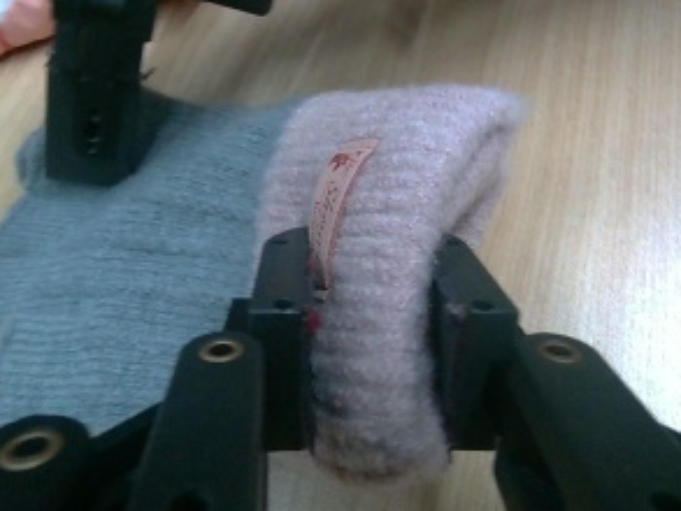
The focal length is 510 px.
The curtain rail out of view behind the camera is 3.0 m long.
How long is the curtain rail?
The curtain rail is 3.0 m long.
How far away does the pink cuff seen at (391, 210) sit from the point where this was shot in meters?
Approximately 0.09 metres.
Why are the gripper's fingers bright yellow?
They aren't yellow; they're black.
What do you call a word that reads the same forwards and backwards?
A palindrome
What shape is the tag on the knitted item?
The tag is a narrow rectangular strip.
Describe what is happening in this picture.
A black gripper is holding the pale pink band of a blue-grey knitted item over a wooden surface, with part of another black device at the top left.
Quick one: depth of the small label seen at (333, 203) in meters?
Approximately 0.10 metres.
